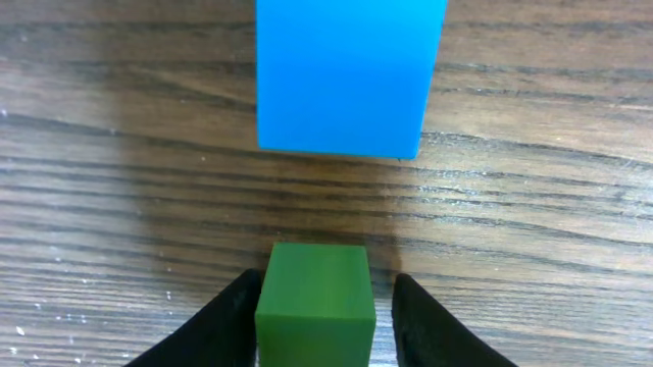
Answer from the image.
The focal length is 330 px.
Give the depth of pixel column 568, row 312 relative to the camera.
10.4 centimeters
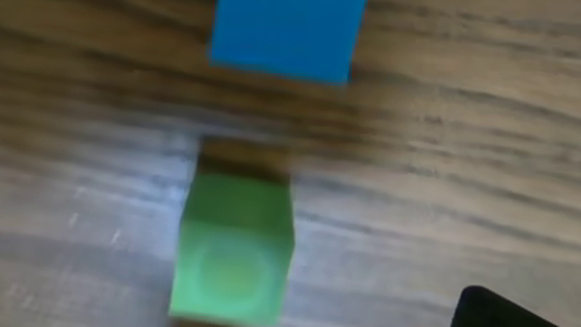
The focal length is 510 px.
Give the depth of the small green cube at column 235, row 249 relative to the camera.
11.2 centimeters
